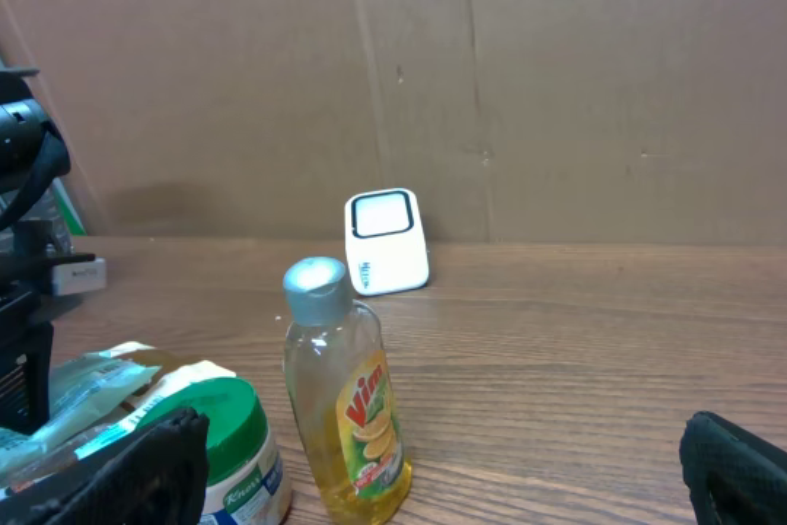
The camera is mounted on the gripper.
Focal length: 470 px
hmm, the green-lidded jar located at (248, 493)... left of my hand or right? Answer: Left.
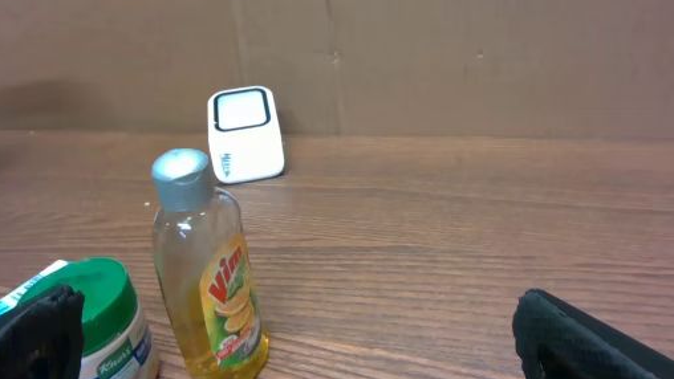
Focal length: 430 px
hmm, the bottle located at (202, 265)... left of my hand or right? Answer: Left.
